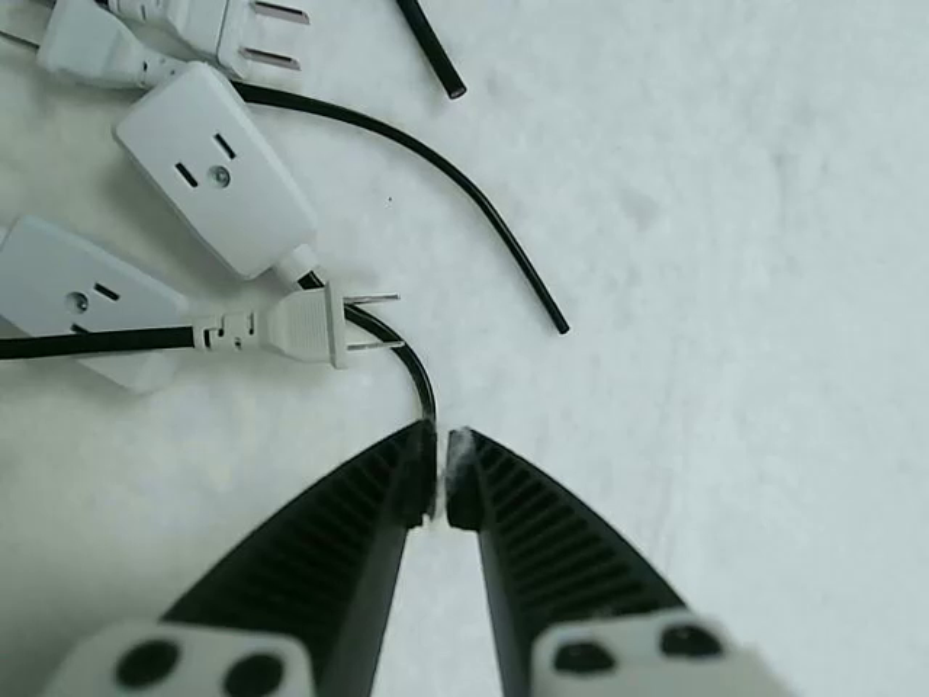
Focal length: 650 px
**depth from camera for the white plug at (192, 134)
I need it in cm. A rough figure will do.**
16 centimetres

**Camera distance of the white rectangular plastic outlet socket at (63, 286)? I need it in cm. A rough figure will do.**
17 centimetres

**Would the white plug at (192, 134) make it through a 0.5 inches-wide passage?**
No

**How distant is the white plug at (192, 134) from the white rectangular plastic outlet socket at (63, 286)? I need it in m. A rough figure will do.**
0.05 metres

